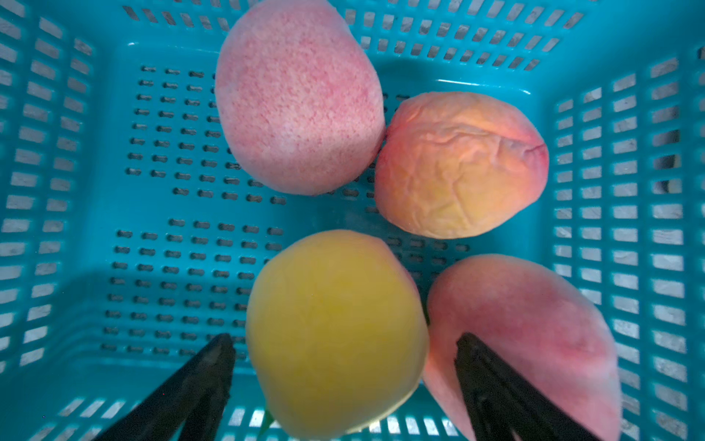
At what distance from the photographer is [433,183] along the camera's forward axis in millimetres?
97

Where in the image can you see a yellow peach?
[336, 332]

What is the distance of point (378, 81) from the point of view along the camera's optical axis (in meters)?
0.099

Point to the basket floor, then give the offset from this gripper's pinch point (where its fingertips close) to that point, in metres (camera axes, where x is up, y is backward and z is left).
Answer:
(171, 247), offset (0.028, -0.055, 0.107)

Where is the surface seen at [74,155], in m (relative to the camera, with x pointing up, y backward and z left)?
(0.028, -0.138, 0.153)

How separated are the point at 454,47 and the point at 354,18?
0.063 meters

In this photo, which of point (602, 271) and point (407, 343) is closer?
point (407, 343)

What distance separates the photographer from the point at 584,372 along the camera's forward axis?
0.087 m

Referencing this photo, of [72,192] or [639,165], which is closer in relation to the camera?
[639,165]

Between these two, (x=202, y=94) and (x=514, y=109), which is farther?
(x=202, y=94)

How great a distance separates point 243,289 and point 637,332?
0.210 metres

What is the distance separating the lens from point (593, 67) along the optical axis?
13.8 cm

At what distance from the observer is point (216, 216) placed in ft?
0.496

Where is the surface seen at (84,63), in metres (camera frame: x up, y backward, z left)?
(0.078, -0.140, 0.150)

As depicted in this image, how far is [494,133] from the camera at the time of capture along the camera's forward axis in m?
0.096

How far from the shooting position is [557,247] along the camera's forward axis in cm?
15.2

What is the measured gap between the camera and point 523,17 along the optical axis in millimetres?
126

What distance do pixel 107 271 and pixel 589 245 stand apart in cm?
27.8

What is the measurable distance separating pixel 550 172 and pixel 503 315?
110 millimetres
